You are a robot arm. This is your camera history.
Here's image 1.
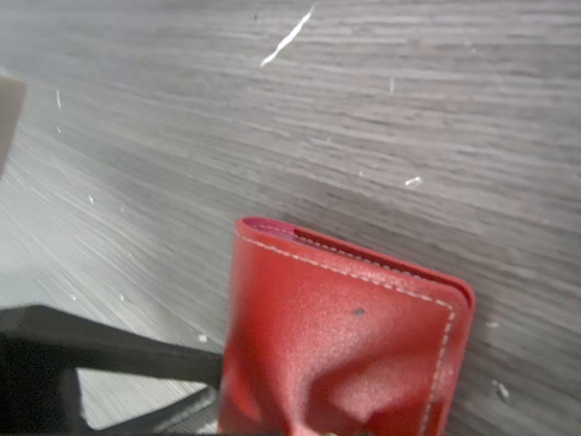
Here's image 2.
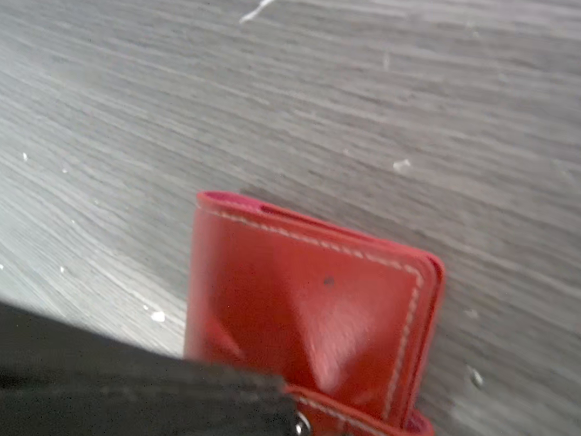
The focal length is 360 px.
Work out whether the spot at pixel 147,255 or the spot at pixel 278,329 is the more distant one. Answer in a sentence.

I think the spot at pixel 147,255.

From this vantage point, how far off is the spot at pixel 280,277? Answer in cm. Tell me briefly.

Maybe 9.2 centimetres.

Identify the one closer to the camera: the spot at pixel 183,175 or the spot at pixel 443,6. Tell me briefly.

Closer: the spot at pixel 443,6

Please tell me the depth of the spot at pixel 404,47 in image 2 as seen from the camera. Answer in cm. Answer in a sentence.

It's 8.7 centimetres away.

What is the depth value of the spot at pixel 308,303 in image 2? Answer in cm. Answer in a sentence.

The camera is 8.9 centimetres from the spot at pixel 308,303 in image 2.

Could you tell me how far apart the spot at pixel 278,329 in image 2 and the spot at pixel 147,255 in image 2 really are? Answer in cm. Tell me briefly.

About 7.9 centimetres, straight-line.

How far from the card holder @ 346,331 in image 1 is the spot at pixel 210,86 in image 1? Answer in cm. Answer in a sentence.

I'd say 10.0 centimetres.

